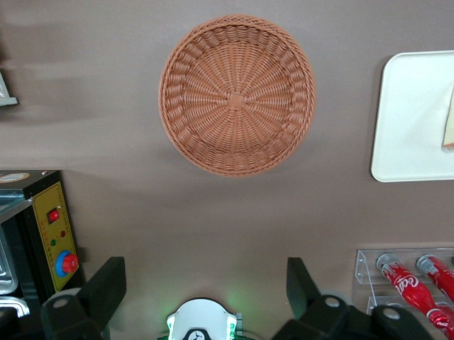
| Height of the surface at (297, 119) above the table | 32 millimetres |
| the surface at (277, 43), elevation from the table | 34 millimetres |
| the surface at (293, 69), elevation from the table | 24 millimetres |
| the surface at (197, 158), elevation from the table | 38 millimetres |
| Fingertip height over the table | 444 millimetres |
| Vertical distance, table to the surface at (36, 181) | 79 millimetres |
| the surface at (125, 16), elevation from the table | 0 millimetres |
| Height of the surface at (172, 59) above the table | 49 millimetres |
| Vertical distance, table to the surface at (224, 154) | 16 millimetres |
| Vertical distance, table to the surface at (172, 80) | 34 millimetres |
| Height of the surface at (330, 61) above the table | 0 millimetres |
